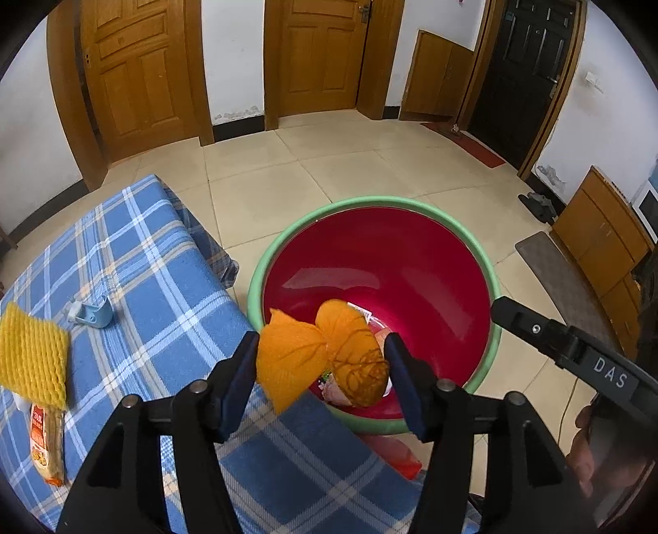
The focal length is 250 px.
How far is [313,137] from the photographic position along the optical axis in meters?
1.493

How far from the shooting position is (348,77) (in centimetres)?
164.1

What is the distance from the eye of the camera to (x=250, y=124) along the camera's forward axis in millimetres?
1437

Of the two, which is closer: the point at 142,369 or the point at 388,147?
the point at 142,369

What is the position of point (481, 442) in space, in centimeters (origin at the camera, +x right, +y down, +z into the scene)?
(48.1, 53.0, 53.7)

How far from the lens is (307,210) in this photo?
1061 mm

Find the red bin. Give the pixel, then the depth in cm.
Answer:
(411, 263), 33.6 cm

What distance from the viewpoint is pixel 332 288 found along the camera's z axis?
41.0 cm

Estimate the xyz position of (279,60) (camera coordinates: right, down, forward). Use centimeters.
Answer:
(-29.2, -134.6, 117.2)

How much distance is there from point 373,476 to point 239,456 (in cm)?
7.9

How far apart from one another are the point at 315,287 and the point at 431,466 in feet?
1.103

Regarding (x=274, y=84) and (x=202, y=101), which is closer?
(x=202, y=101)

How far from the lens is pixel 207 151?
134.2 centimetres

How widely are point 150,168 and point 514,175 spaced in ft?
9.132

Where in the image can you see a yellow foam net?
(32,353)

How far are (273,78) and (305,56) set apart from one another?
40.0 cm

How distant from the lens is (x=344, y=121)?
1.713 metres

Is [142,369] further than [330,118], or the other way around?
[330,118]

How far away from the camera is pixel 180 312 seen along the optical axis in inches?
6.45
